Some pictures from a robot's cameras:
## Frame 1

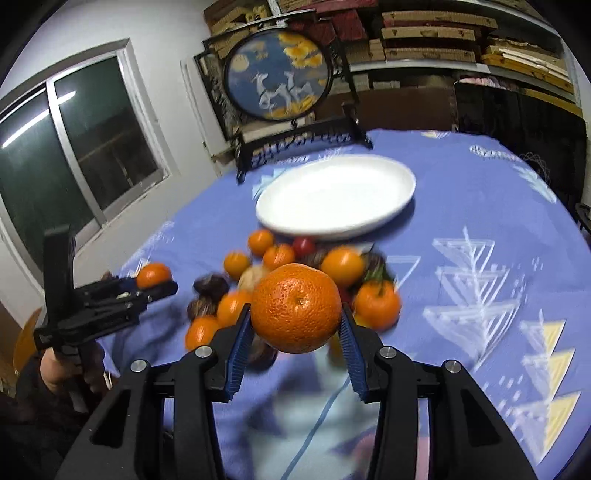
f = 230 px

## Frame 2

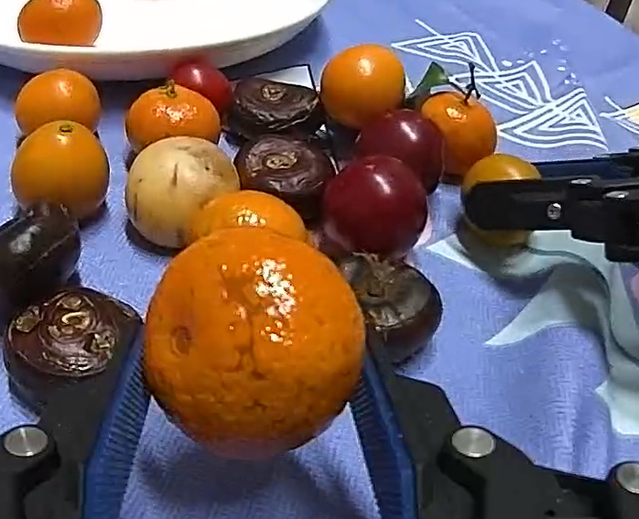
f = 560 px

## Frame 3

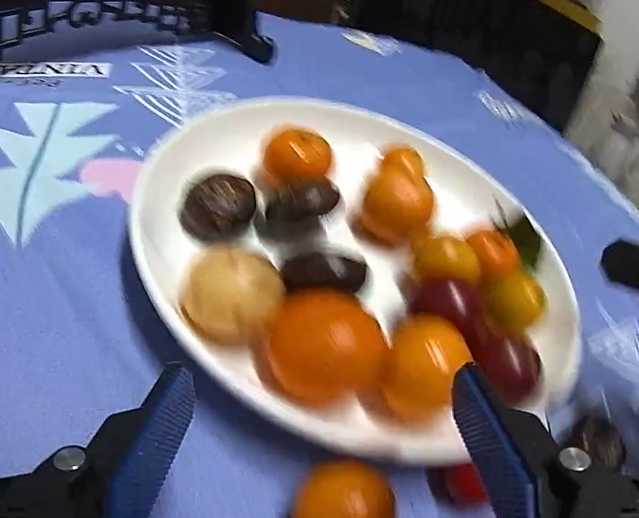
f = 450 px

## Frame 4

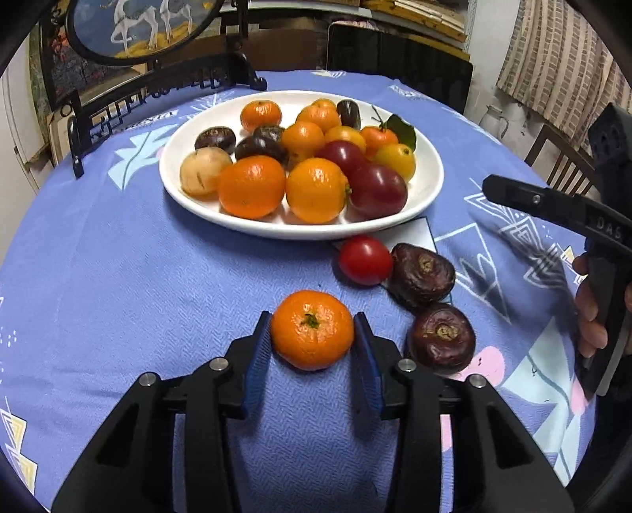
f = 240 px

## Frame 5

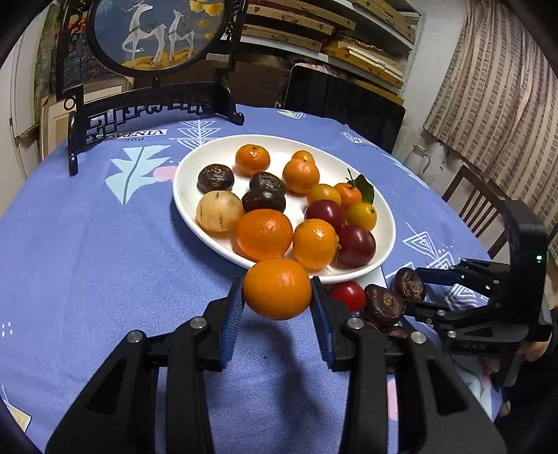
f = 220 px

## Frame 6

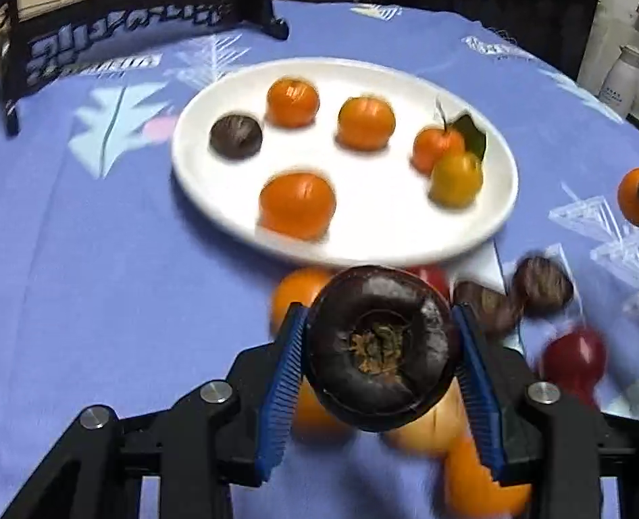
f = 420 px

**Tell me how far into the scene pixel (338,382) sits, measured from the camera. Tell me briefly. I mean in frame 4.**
110 millimetres from the camera.

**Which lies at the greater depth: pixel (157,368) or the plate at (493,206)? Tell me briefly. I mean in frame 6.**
Looks like the plate at (493,206).

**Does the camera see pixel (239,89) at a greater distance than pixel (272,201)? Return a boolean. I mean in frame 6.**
True

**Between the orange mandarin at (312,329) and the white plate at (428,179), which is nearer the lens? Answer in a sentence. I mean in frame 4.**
It's the orange mandarin.

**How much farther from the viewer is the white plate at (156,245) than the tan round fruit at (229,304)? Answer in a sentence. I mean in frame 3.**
I'd say 28 millimetres.

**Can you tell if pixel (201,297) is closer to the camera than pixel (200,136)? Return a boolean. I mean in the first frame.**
True

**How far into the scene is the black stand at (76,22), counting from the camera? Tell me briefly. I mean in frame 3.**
Approximately 330 millimetres.

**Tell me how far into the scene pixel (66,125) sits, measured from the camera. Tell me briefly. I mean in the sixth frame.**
330 millimetres or so.

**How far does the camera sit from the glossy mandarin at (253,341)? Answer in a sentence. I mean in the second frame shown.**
I'd estimate 92 millimetres.

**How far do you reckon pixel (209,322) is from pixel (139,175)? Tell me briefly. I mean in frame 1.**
1448 millimetres or so.

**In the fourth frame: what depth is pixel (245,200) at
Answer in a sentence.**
That's 139 millimetres.

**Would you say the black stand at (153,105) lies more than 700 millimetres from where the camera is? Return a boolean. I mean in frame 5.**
False

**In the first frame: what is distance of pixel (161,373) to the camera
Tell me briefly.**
Somewhere near 64 millimetres.

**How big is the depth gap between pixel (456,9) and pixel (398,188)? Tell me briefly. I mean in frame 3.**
Roughly 880 millimetres farther from the camera.

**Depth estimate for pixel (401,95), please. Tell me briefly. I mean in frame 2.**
Somewhere near 240 millimetres.

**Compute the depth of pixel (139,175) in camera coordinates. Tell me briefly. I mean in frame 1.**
About 1148 millimetres from the camera.

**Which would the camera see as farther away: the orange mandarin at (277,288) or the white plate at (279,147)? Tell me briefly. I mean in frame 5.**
Farther: the white plate

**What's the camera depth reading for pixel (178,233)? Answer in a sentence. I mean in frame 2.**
It's 186 millimetres away.

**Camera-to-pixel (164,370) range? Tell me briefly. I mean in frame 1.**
Roughly 65 millimetres from the viewpoint.

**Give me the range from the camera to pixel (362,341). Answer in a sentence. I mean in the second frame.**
Pixel (362,341) sits about 106 millimetres away.

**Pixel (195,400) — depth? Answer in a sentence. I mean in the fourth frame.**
It's 57 millimetres away.

